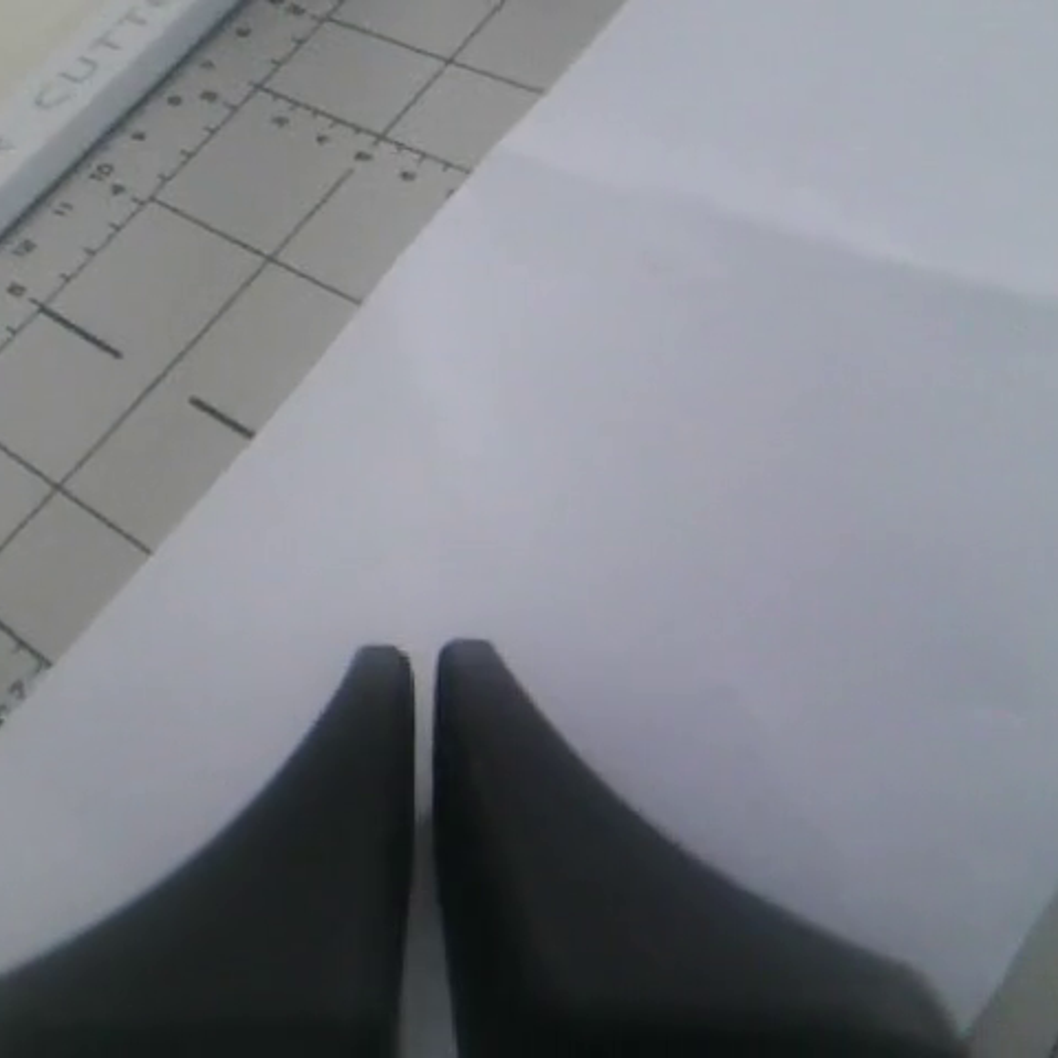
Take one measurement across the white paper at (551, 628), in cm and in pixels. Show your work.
True size ≈ 11.2 cm
Edge pixels: (287, 404), (986, 997)
Apparent size = √((986 − 287)² + (997 − 404)²) = 917 px
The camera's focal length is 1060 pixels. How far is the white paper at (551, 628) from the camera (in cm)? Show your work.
Distance from the camera = focal length × true size / apparent size = 1060 × 11.2 / 917 = 12.9 cm
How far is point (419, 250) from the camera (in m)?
0.17
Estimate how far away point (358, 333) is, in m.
0.16
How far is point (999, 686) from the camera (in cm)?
11.7
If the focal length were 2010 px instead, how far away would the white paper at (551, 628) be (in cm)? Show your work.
Distance from the camera = focal length × true size / apparent size = 2010 × 11.2 / 917 = 24.5 cm
